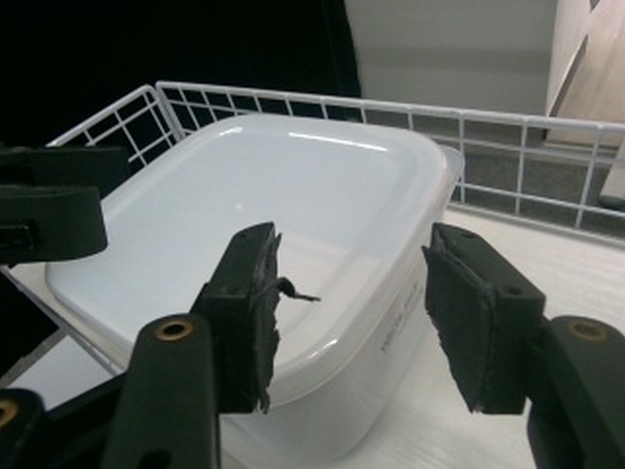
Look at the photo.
Query: Which is the more distant of pixel (420, 69) and pixel (243, 67)?
Result: pixel (420, 69)
Query: Which would the camera see as farther away: pixel (36, 231) or pixel (401, 79)?
Result: pixel (401, 79)
Query: camera to pixel (172, 30) distance pls
I need it in metres.
Result: 1.13
